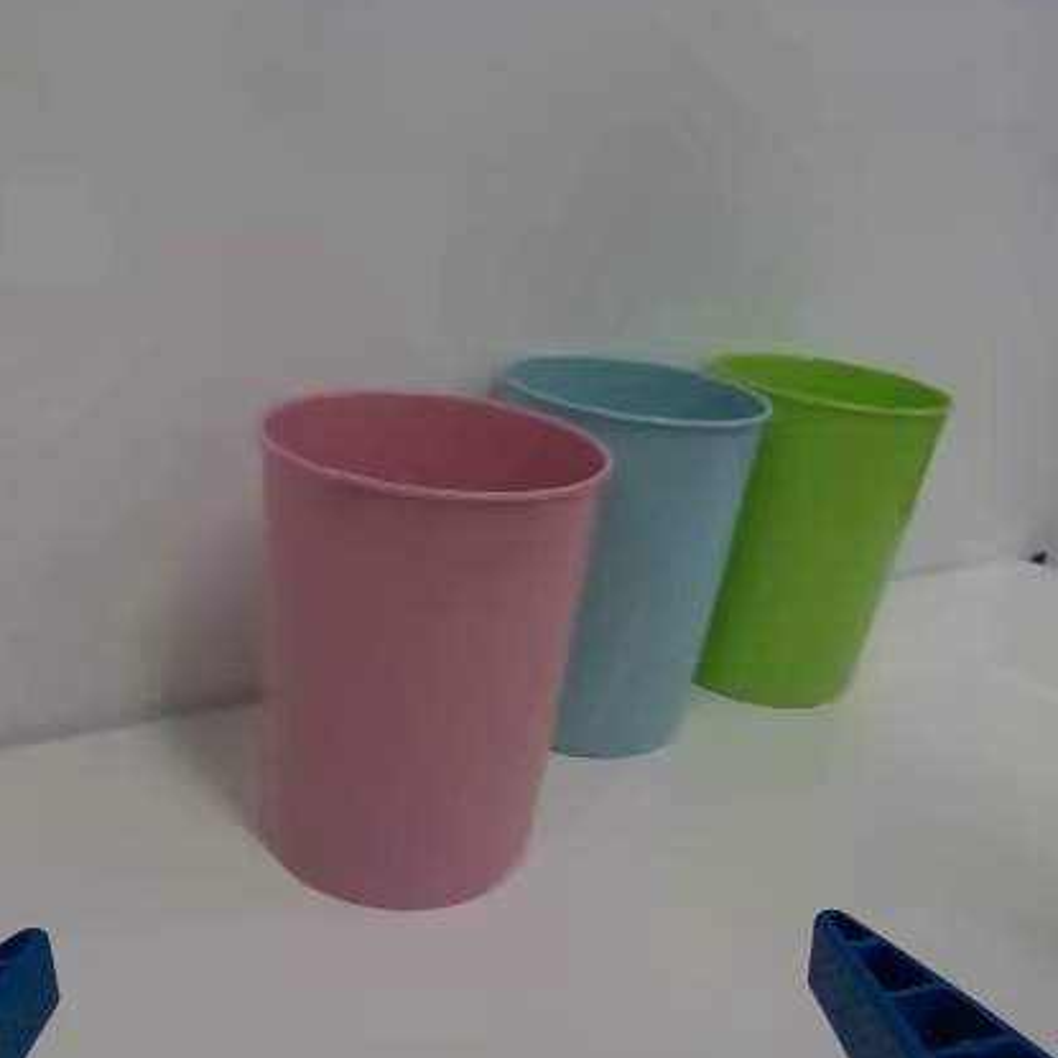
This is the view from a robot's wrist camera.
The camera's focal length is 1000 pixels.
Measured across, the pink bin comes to 14.2 centimetres.
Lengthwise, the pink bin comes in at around 26.6 centimetres.
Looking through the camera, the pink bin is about 42.0 centimetres away.
